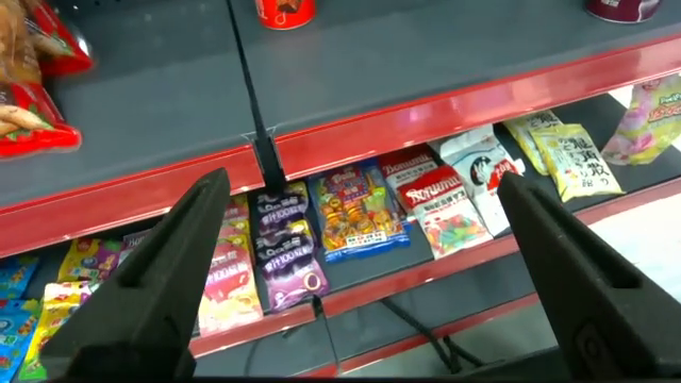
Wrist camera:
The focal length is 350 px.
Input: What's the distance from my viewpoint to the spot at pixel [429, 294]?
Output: 101.5 cm, roughly.
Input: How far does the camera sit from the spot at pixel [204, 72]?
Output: The camera is 35.0 cm from the spot at pixel [204, 72].
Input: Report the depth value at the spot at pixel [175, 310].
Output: It's 8.3 cm away.
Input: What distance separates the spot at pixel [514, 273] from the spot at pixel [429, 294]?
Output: About 27.0 cm apart.
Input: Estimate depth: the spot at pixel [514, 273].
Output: It's roughly 104.1 cm from the lens.
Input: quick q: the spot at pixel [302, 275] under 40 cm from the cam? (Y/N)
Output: N.
